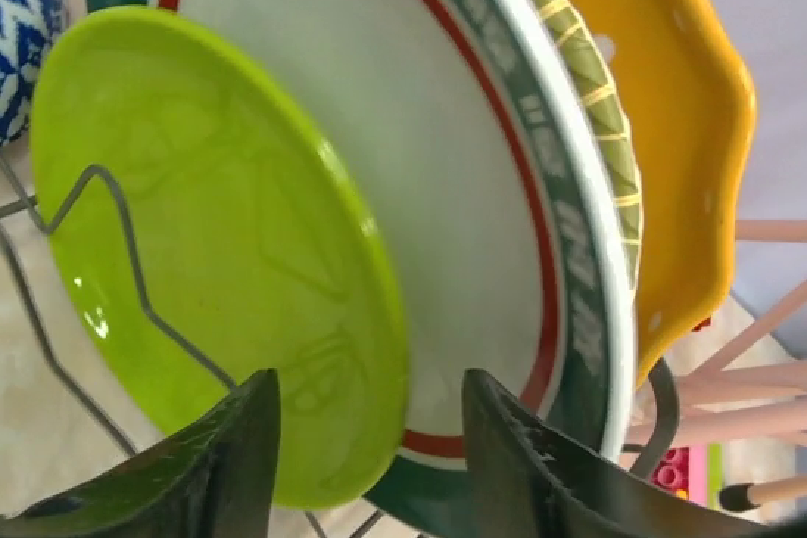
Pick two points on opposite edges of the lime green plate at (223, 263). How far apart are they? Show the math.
Actual size ≈ 14.5 cm
Opposite edges: (90, 16), (351, 498)
Size in pixels = sqrt((351 - 90)^2 + (498 - 16)^2) = 548 px
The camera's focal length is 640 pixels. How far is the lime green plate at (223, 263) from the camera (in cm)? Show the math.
Depth = focal length * actual size / size in pixels = 640 * 14.5 / 548 = 16.9 cm
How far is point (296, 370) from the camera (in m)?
0.177
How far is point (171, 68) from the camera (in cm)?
15.7
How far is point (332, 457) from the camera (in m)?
0.182
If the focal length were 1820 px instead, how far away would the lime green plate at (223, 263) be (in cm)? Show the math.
Depth = focal length * actual size / size in pixels = 1820 * 14.5 / 548 = 48.2 cm
